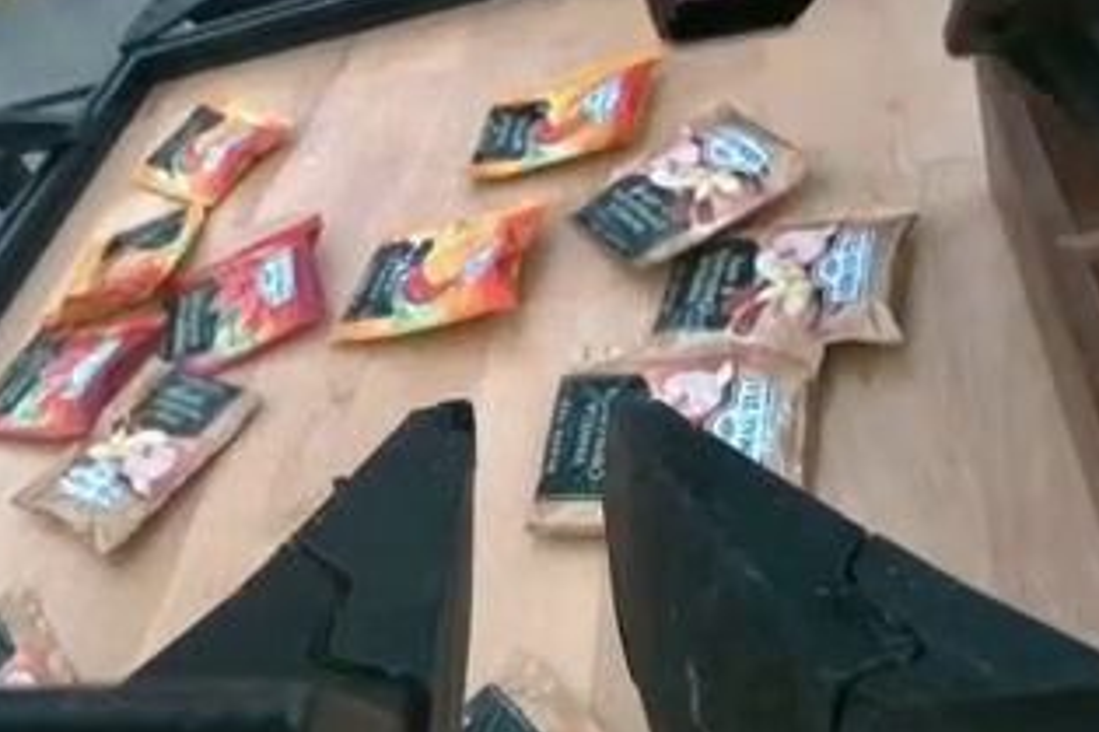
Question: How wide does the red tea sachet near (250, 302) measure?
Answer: About 7.1cm

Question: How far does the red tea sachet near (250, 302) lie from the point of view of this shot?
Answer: About 44.4cm

